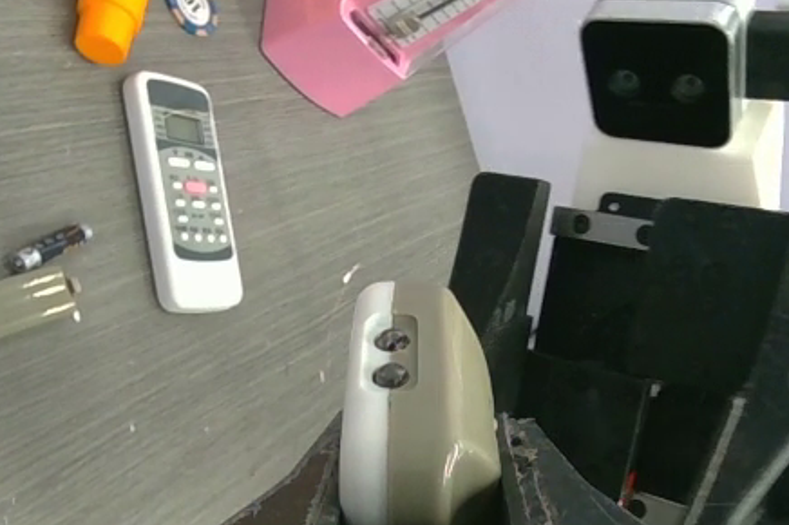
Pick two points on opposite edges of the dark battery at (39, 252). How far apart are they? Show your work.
Actual size ~ 4.2 cm
Endpoints: (8, 269), (87, 226)
Size in the image = sqrt((87 - 8)**2 + (269 - 226)**2) = 90 px
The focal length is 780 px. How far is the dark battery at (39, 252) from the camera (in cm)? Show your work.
Distance = focal length * actual size / size in the image = 780 * 4.2 / 90 = 36.4 cm
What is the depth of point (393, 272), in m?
0.641
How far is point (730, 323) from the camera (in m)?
0.205
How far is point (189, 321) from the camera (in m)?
0.443
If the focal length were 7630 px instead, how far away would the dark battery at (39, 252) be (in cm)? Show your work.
Distance = focal length * actual size / size in the image = 7630 * 4.2 / 90 = 356.1 cm
